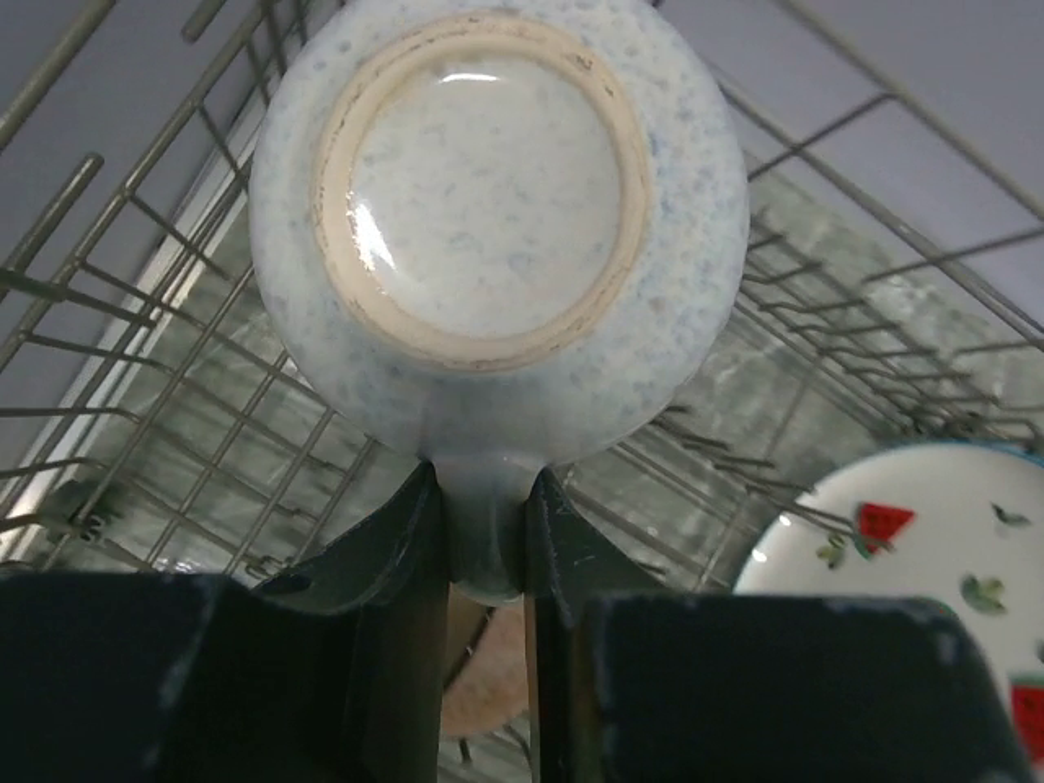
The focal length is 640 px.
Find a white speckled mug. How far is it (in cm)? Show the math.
Pixel: (498, 186)
Opposite edges: (284, 80), (673, 390)
Apparent size = sqrt((673 - 284)^2 + (390 - 80)^2) = 497 px
True size ≈ 8.8 cm
Depth = focal length * true size / apparent size = 640 * 8.8 / 497 = 11.3 cm
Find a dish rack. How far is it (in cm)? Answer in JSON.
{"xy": [186, 455], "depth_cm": 36.3}
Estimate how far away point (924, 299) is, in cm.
48.7
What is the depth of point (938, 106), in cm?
37.5
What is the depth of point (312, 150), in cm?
10.6
